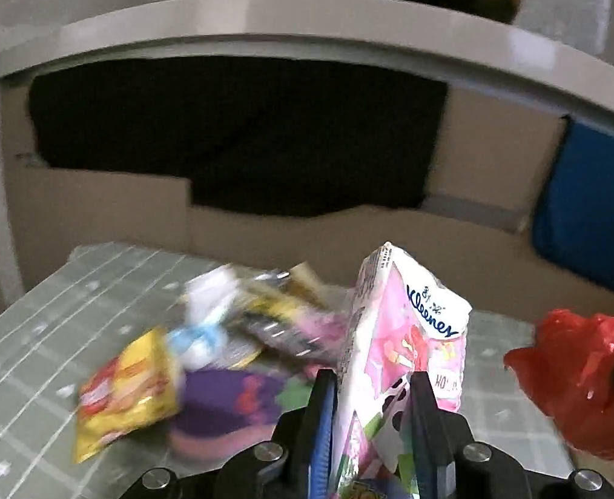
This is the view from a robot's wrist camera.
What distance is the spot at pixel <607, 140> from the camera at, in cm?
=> The spot at pixel <607, 140> sits about 32.6 cm away.
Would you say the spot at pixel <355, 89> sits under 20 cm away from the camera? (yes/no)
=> No.
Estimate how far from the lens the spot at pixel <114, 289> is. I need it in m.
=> Approximately 0.413 m.
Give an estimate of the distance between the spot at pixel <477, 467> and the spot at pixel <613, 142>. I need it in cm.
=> Roughly 45.6 cm.
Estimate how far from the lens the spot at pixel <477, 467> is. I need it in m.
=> Roughly 0.063 m.
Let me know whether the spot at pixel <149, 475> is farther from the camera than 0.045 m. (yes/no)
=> Yes.
